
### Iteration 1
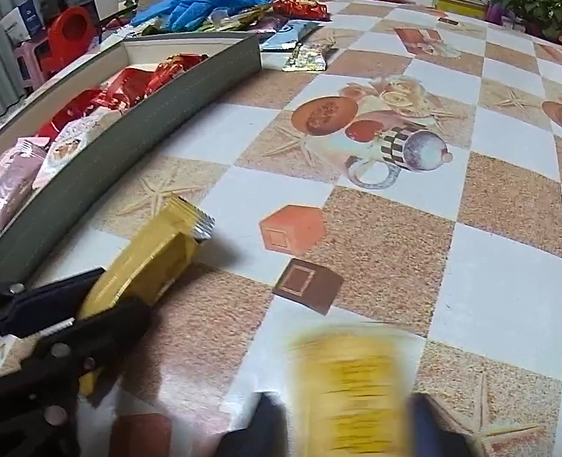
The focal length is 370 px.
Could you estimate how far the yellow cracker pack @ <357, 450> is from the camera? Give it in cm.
8.9
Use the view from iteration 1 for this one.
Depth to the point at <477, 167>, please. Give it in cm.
18.9

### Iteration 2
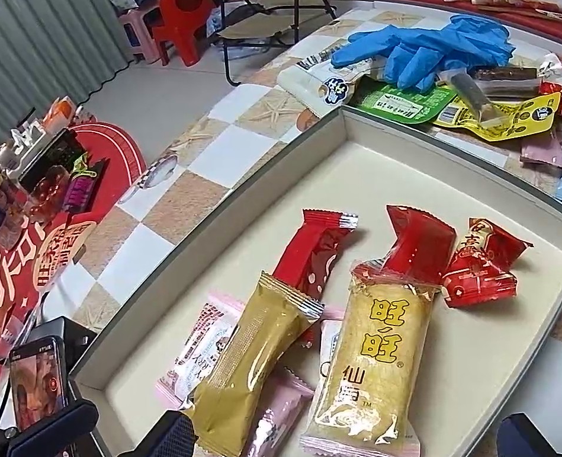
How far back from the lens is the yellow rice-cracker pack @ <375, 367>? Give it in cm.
15.1
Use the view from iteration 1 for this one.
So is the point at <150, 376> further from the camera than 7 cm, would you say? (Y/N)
Y
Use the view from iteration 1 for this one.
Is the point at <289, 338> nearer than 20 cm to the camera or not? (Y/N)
Y
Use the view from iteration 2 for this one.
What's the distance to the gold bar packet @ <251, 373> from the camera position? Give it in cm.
16.7
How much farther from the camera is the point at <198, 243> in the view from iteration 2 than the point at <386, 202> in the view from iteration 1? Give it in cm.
7.2
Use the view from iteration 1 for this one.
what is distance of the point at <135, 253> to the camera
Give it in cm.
14.6
